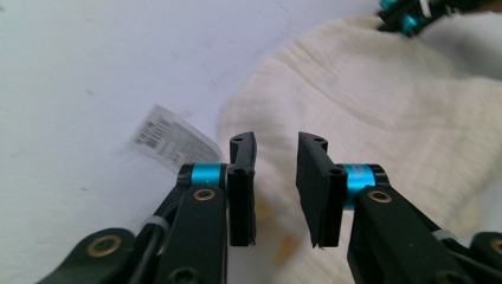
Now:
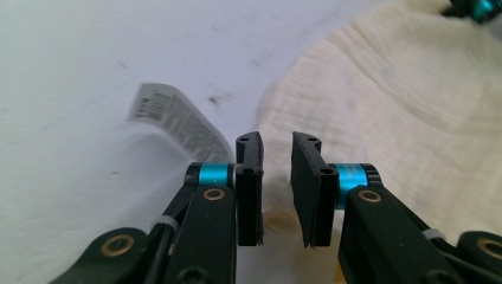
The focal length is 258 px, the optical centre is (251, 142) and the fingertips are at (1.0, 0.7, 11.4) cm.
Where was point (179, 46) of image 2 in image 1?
[142, 73]
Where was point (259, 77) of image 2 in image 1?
[217, 95]
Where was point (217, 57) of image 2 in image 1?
[177, 80]
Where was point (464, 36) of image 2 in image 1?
[399, 46]
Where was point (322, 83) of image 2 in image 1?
[273, 95]
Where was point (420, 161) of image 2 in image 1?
[362, 156]
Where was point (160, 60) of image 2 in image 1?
[125, 87]
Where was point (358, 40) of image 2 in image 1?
[303, 57]
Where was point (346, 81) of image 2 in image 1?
[295, 92]
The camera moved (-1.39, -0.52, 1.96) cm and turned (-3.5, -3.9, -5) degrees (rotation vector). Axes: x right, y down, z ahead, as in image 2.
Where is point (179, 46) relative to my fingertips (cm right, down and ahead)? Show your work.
Match in image 1: (142, 73)
Lens distortion: small
With the camera's turn undone = (142, 73) rotated by (3.5, 3.9, 5) degrees = (167, 49)
Disparity in x = 167 - 179 = -12 px
Pixels from centre = 167 - 251 = -84 px
Depth = (focal length * move right - pixels from centre * move ahead) / disparity = (258 * (-1.39) - (-84) * 1.96) / (-12) = (-358.62 - (-164.64)) / (-12) = -193.98 / (-12) = 16.2 cm
Right of the camera = (x - centre x) * depth / focal length = (179 - 251) * 16.2 / 258 = -4.5 cm
Down from the camera = (y - centre y) * depth / focal length = (46 - 142) * 16.2 / 258 = -6.0 cm
Offset = (right, down, depth) - fingertips = (-4.5, -6.0, 16.2) - (1.0, 0.7, 11.4) = (-5.5, -6.7, 4.8) cm
Between the fingers? no
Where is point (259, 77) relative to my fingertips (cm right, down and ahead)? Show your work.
Match in image 1: (217, 95)
Lens distortion: small
With the camera's turn undone = (217, 95) rotated by (3.5, 3.9, 5) degrees = (239, 77)
Disparity in x = 239 - 259 = -20 px
Pixels from centre = 239 - 251 = -12 px
Depth = (focal length * move right - pixels from centre * move ahead) / disparity = (258 * (-1.39) - (-12) * 1.96) / (-20) = (-358.62 - (-23.52)) / (-20) = -335.1 / (-20) = 16.8 cm
Right of the camera = (x - centre x) * depth / focal length = (259 - 251) * 16.8 / 258 = 0.5 cm
Down from the camera = (y - centre y) * depth / focal length = (77 - 142) * 16.8 / 258 = -4.2 cm
Offset = (right, down, depth) - fingertips = (0.5, -4.2, 16.8) - (1.0, 0.7, 11.4) = (-0.5, -4.9, 5.4) cm
Between the fingers? no
